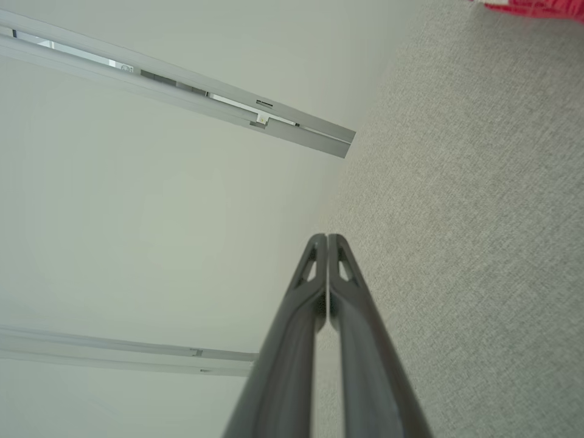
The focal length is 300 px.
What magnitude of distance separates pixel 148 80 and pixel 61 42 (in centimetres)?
17.1

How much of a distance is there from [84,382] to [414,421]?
1.245 m

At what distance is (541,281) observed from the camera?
5.14 inches

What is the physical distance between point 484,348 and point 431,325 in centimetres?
3.9

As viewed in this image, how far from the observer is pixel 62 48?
619 mm

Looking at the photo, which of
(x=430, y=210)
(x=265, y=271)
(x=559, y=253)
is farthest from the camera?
(x=265, y=271)

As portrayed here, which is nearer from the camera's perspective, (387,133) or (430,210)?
(430,210)

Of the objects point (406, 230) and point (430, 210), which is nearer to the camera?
point (430, 210)

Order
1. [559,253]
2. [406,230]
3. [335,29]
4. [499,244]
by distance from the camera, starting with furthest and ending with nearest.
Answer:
[335,29]
[406,230]
[499,244]
[559,253]

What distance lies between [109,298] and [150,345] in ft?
0.798

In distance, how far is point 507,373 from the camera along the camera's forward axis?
138 mm

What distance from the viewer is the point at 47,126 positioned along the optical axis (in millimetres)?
709

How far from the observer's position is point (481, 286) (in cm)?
16.0

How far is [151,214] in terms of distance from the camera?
2.814ft

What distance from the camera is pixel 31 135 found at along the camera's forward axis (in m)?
0.720

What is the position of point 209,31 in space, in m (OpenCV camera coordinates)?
(-0.161, -0.370, 0.597)

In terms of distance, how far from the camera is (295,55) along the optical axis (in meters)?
0.622

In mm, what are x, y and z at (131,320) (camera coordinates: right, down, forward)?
(-582, 372, 1138)

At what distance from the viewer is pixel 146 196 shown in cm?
82.4

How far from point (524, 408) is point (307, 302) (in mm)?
134

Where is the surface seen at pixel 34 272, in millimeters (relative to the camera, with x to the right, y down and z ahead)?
(-724, 150, 884)

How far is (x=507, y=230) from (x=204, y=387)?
1.156 meters
